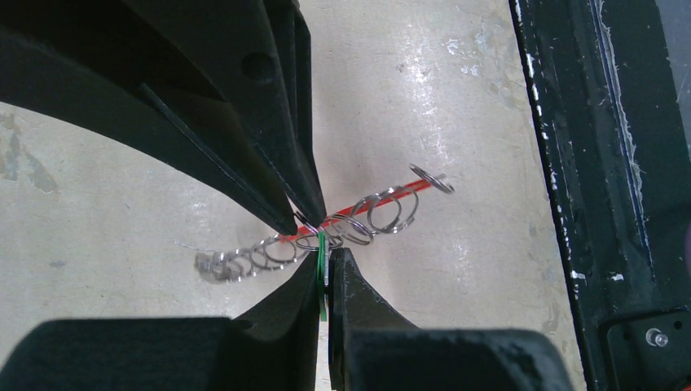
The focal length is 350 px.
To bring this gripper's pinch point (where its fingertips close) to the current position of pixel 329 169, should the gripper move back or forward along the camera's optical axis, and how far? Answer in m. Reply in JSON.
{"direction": "forward", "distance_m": 0.118}

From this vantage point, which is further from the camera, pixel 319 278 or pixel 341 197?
pixel 341 197

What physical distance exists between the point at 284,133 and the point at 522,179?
233 millimetres

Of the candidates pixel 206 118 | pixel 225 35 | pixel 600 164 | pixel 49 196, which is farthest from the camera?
pixel 600 164

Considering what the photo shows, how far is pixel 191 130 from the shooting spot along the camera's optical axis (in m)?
0.10

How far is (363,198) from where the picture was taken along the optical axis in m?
0.27

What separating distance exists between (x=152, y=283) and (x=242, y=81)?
229 mm

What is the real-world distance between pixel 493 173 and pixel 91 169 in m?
0.30

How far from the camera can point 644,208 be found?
0.894ft

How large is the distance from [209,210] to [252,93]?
0.20m

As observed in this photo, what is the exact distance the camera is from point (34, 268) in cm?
25.0

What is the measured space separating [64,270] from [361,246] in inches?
8.50

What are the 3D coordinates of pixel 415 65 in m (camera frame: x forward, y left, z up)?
(0.274, -0.051, 0.103)

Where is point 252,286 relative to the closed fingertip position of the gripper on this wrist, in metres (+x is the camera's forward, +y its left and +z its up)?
(0.110, 0.065, -0.041)

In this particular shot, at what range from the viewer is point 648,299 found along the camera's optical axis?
0.889ft

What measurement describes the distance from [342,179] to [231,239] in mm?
93

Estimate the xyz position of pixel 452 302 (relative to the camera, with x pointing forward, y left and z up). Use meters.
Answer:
(0.267, -0.078, -0.080)

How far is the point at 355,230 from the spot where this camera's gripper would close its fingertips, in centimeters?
11.7

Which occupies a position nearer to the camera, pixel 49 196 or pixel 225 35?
pixel 225 35

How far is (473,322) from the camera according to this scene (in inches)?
10.51

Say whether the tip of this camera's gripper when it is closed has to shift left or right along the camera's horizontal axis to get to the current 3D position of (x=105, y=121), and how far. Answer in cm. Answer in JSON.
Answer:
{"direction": "left", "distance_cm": 5.1}

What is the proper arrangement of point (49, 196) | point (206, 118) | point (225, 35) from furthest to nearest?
point (49, 196) → point (206, 118) → point (225, 35)

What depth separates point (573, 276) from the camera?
27.1cm

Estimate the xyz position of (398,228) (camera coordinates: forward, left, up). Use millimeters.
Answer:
(267, -36, -24)

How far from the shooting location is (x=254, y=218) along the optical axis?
0.26 m

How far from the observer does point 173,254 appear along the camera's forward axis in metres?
0.26

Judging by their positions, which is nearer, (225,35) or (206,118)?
(225,35)
